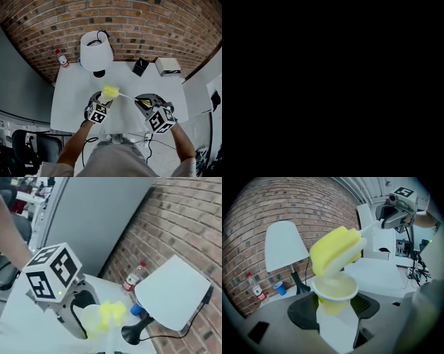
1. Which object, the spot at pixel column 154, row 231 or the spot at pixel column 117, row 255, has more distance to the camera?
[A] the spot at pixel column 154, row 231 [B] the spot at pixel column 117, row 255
B
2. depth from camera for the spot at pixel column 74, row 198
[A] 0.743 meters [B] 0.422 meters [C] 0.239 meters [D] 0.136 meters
A
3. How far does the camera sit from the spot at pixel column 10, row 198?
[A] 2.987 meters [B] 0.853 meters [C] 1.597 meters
B
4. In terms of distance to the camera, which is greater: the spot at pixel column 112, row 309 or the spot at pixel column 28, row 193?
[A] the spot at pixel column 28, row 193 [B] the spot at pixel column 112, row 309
A
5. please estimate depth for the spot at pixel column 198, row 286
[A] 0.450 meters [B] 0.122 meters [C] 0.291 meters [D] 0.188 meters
C
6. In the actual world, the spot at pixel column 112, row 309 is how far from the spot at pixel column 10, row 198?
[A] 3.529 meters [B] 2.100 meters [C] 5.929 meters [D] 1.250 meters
D
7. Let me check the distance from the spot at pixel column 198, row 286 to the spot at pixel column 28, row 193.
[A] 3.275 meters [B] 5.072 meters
A
